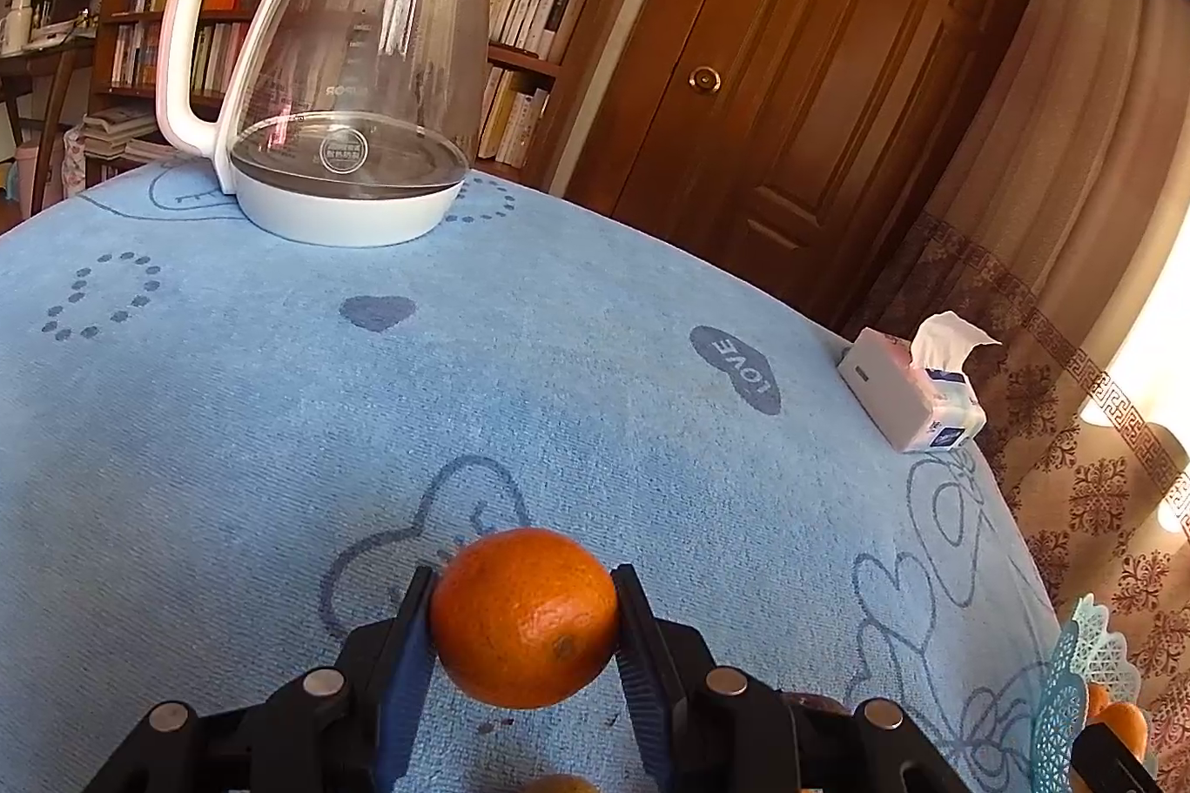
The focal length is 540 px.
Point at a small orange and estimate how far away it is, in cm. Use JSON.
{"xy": [522, 608], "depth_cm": 9.3}
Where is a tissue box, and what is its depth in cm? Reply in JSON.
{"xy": [919, 408], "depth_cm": 30.2}
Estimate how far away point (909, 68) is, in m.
0.781
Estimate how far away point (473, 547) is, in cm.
10.5
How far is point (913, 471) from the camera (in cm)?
30.6
